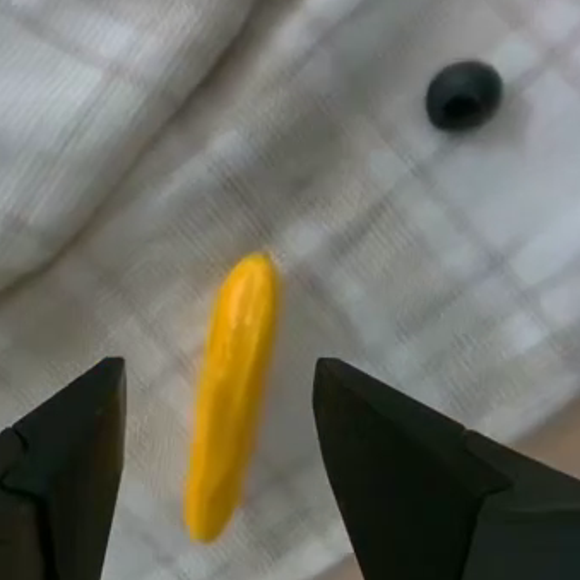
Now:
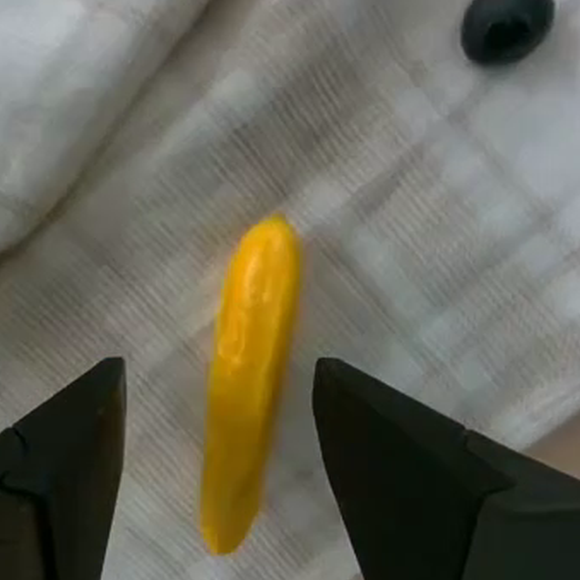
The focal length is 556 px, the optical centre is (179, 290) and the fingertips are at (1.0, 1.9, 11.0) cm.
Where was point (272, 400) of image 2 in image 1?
[251, 410]
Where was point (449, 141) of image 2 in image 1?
[415, 192]
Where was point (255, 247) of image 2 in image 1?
[241, 277]
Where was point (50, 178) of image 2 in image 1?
[70, 214]
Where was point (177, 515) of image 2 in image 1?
[165, 509]
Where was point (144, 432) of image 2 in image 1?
[140, 434]
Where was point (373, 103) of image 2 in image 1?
[349, 158]
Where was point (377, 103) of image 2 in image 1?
[352, 159]
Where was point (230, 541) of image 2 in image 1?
[211, 532]
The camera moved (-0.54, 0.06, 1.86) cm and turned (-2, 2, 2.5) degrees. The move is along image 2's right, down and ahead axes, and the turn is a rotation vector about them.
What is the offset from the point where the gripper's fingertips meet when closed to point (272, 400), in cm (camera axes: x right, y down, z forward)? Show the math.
Same point in image 1: (251, 410)
Lens distortion: small
Corrected for the turn = (251, 410) rotated by (2, -2, -2.5) degrees = (236, 387)
Disparity in x = 236 - 272 = -36 px
Pixels from centre = 236 - 179 = 57 px
Depth = (focal length · move right - pixels from centre · move ahead) / disparity = (556 · (-0.54) - 57 · 1.86) / (-36) = (-300.24 - 106.02) / (-36) = -406.26 / (-36) = 11.3 cm
Right of the camera = (x - centre x) · depth / focal length = (272 - 179) · 11.3 / 556 = 1.9 cm
Down from the camera = (y - centre y) · depth / focal length = (400 - 290) · 11.3 / 556 = 2.2 cm
Offset = (right, down, depth) - fingertips = (1.9, 2.2, 11.3) - (1.0, 1.9, 11.0) = (0.9, 0.3, 0.3) cm
Between the fingers? yes
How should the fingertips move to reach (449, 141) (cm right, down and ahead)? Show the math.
Same point in image 1: (415, 192)
Lens distortion: small
Corrected for the turn = (415, 192) rotated by (2, -2, -2.5) degrees = (389, 164)
Disparity in x = 389 - 449 = -60 px
Pixels from centre = 389 - 179 = 210 px
Depth = (focal length · move right - pixels from centre · move ahead) / disparity = (556 · (-0.54) - 210 · 1.86) / (-60) = (-300.24 - 390.6) / (-60) = -690.84 / (-60) = 11.5 cm
Right of the camera = (x - centre x) · depth / focal length = (449 - 179) · 11.5 / 556 = 5.6 cm
Down from the camera = (y - centre y) · depth / focal length = (141 - 290) · 11.5 / 556 = -3.1 cm
Offset = (right, down, depth) - fingertips = (5.6, -3.1, 11.5) - (1.0, 1.9, 11.0) = (4.6, -5.0, 0.5) cm
Between the fingers? no
